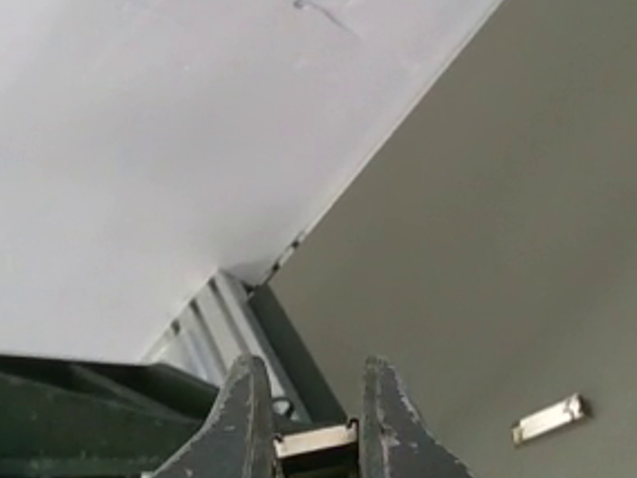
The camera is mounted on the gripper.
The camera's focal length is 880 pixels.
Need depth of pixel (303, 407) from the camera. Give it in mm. That's 725 mm.
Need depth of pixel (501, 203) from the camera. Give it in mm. That's 665 mm.
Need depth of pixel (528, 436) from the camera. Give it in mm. That's 560 mm.
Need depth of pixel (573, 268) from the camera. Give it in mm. That's 594 mm.
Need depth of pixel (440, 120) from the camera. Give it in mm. That's 753 mm.
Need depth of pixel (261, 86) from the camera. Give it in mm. That's 807 mm.
